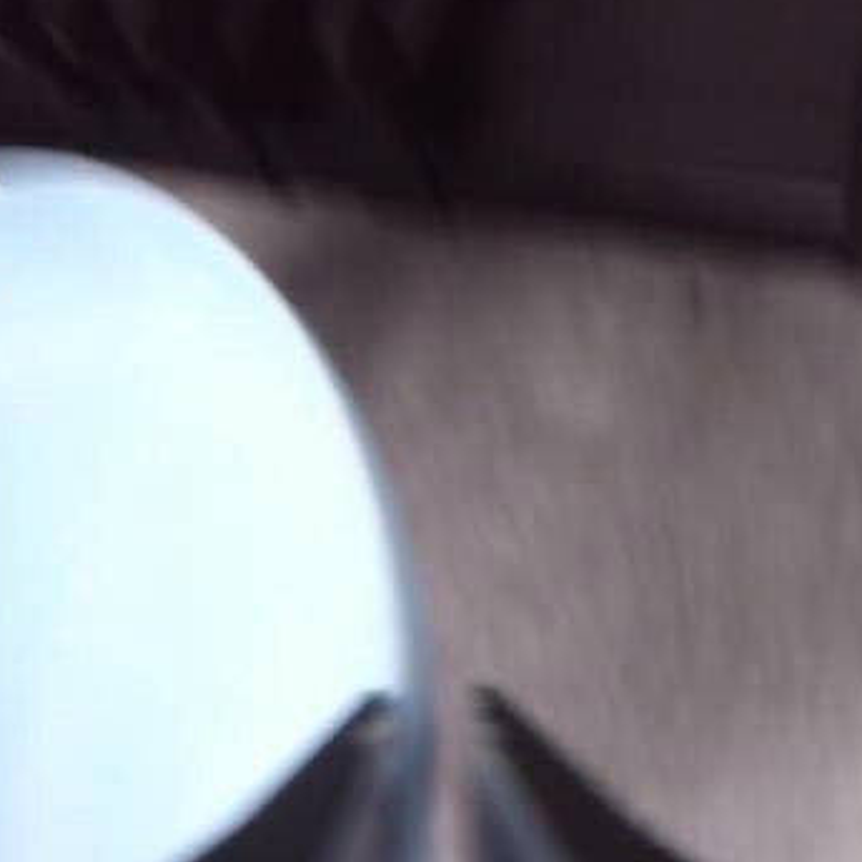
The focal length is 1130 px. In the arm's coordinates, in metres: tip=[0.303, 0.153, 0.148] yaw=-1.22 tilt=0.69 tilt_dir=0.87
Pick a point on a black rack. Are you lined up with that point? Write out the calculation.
Black rack: pixel (615, 53)
Where the gripper would land if lowered straight down: (660, 733)
Gap right in the image: about -0.002 m
Gap up in the image: about 0.166 m
Image right, in the arm's axes = (cos(yaw), sin(yaw)) = (cos(-1.22), sin(-1.22)) = (0.344, -0.939)
Image up, in the arm's axes = (-sin(yaw), cos(yaw)) = (0.939, 0.344)
Move = gap right * image right + gap up * image up = -0.002 * (0.344, -0.939) + 0.166 * (0.939, 0.344) = (0.155, 0.059) m
New position = tip + move = (0.303, 0.153) + (0.155, 0.059) = (0.458, 0.212) m
Length of the move = sqrt(0.155^2 + 0.059^2) = 0.166 m
Lined up (within 0.02 m)? 0.166 >= 0.02, so no
